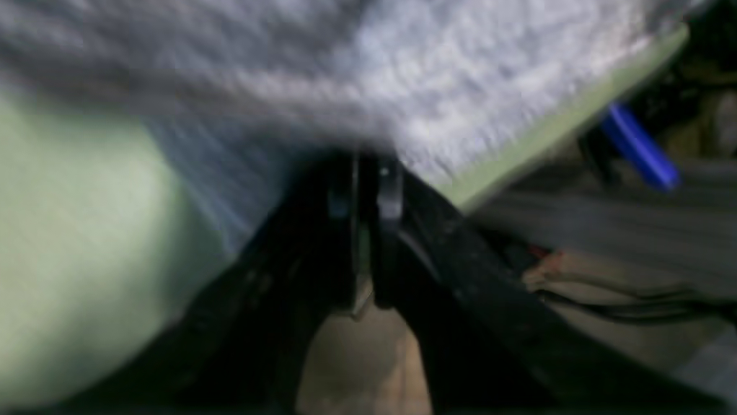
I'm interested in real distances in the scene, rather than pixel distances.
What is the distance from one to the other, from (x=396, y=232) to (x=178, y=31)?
68 millimetres

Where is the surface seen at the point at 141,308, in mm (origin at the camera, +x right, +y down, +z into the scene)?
(-55, 25, 96)

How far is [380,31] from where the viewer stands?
0.321ft

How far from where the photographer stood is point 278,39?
0.303ft

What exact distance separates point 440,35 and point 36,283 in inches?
4.60

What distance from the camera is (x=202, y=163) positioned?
96mm

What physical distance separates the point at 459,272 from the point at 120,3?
0.09 metres

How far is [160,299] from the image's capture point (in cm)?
9.7

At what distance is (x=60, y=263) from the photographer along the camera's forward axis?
3.55 inches

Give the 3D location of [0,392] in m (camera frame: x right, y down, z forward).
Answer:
(-0.085, 0.042, 0.090)

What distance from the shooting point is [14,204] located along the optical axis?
86mm

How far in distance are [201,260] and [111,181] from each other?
0.091ft

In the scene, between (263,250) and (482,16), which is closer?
(263,250)

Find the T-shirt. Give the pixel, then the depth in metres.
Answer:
(476, 61), 0.113 metres

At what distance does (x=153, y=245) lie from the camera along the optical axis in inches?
3.76

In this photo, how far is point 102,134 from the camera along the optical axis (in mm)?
90

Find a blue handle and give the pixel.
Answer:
[637,147]
